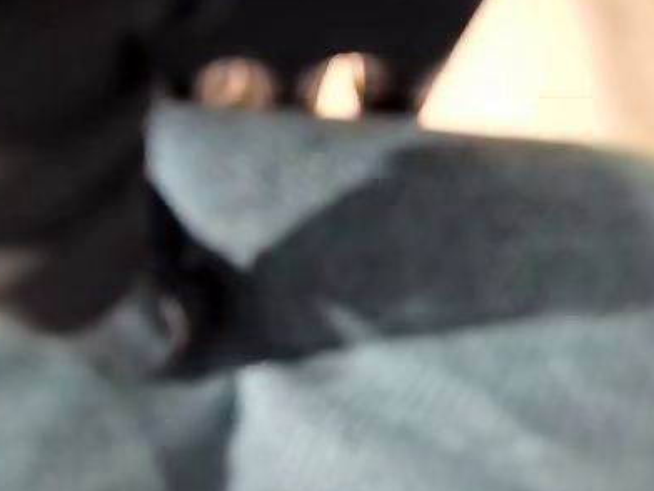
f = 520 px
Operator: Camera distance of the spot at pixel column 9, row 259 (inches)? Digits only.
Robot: 2.2
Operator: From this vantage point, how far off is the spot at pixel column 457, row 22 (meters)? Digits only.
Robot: 0.092
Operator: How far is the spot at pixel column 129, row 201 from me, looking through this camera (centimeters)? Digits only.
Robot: 6.4
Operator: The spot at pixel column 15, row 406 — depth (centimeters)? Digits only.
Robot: 7.6
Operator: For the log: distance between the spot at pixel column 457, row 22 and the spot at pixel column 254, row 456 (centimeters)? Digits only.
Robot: 7.8
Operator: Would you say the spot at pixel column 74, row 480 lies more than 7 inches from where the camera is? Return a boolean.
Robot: false
